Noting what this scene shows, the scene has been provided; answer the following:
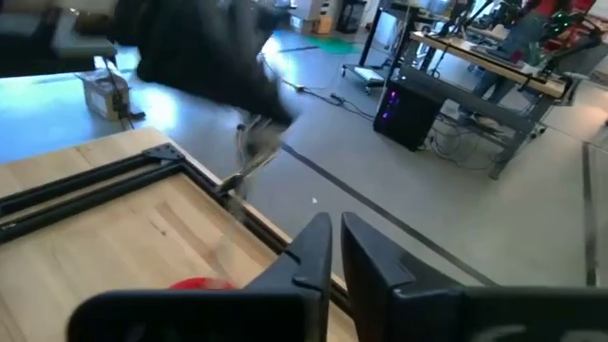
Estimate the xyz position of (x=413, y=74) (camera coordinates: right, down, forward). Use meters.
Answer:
(0.966, -0.903, 2.853)

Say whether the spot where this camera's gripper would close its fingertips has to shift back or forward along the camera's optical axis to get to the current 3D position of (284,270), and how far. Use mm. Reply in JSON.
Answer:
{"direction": "back", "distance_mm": 45}

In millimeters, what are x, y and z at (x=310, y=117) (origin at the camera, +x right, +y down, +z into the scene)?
(5, -516, 2927)

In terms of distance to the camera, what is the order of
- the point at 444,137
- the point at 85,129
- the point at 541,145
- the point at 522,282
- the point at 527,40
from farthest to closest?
the point at 541,145, the point at 444,137, the point at 527,40, the point at 85,129, the point at 522,282

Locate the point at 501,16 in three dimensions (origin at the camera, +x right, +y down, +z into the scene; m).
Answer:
(1.680, -1.364, 2.679)

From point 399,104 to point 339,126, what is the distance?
57.1cm

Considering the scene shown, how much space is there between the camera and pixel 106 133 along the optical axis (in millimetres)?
2067

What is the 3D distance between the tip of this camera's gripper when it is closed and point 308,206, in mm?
1849

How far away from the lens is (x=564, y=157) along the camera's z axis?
3.503m

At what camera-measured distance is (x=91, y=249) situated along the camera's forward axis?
17.95 inches

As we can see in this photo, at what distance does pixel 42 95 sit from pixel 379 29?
12.764 ft

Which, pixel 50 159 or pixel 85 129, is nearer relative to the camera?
pixel 50 159

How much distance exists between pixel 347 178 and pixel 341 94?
5.024 ft

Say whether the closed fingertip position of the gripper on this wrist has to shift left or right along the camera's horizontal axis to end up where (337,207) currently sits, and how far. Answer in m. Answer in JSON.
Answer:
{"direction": "right", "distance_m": 0.171}

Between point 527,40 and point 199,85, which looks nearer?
point 199,85

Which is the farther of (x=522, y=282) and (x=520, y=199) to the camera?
(x=520, y=199)

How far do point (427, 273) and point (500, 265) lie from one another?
2.234m

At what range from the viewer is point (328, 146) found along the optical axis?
2572mm

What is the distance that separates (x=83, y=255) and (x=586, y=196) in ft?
12.483

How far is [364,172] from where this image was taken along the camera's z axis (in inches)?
94.17

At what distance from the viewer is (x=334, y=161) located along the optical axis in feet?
7.908

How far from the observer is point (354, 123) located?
9.991ft

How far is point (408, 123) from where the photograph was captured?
2791 millimetres

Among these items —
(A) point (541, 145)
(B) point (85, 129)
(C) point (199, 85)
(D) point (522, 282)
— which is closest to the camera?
(C) point (199, 85)

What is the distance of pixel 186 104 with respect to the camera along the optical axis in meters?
2.628

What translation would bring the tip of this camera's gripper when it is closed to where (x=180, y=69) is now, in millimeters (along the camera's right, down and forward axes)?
(-77, -71, 48)

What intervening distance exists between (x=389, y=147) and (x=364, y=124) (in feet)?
1.313
